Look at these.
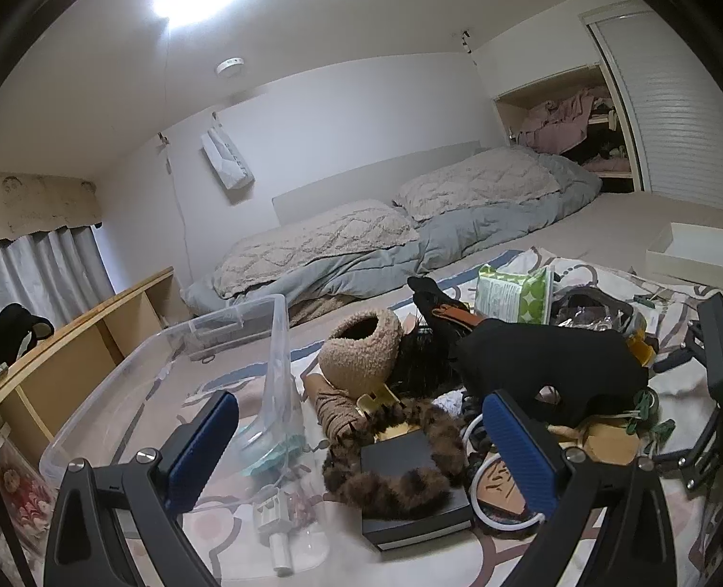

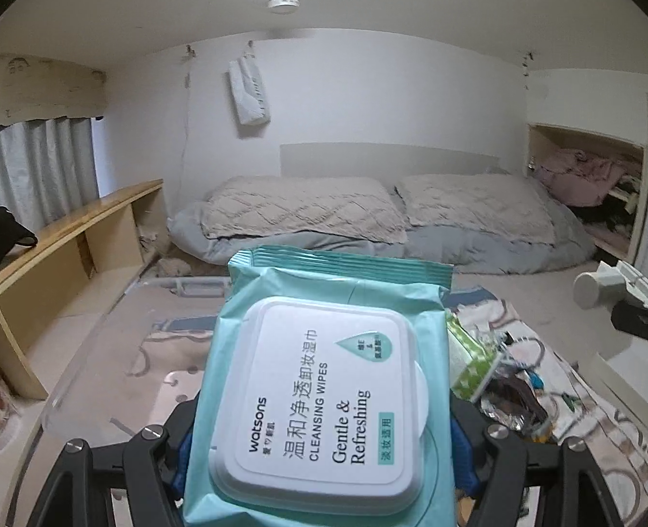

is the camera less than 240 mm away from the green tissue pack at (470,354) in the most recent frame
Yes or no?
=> no
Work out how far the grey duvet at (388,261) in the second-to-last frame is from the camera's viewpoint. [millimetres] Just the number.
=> 895
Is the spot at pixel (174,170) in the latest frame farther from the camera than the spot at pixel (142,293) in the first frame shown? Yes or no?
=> yes
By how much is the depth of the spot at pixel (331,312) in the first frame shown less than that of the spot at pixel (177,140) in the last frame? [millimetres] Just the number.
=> 264
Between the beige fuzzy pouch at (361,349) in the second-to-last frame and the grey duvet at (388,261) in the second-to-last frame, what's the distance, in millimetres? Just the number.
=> 525
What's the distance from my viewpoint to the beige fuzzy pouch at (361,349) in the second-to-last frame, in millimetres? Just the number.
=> 409
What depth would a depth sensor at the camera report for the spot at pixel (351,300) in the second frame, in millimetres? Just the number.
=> 112
